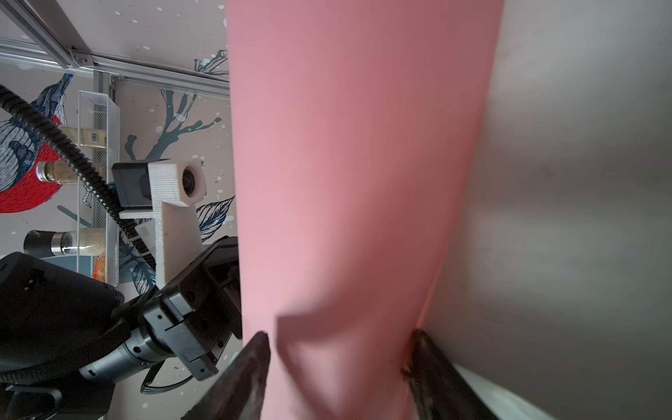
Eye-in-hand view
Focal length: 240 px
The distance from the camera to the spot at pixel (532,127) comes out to 6 cm.
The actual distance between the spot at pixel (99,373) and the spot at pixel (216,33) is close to 64 cm.
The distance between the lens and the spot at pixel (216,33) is 56 cm.
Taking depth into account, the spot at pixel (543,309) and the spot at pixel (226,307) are 19 cm apart.
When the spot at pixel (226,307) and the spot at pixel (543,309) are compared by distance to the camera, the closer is the spot at pixel (543,309).
